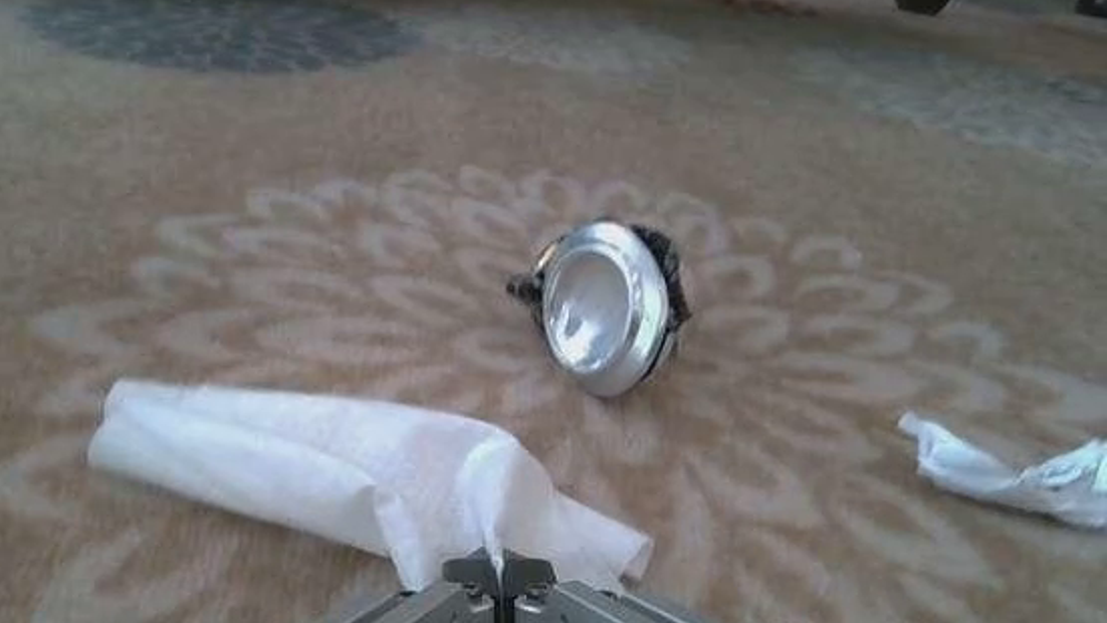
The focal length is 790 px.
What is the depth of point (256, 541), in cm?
23.1
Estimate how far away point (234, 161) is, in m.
0.472
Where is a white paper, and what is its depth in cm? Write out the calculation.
Position in the image: (408, 485)
Edges: (94, 434), (650, 545)
Apparent span = √((650 - 94)² + (545 - 434)²) = 567 px
True span ≈ 17.6 cm
Distance from the camera = focal length · true span / apparent span = 790 · 17.6 / 567 = 24.5 cm
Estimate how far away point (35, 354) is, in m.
0.295
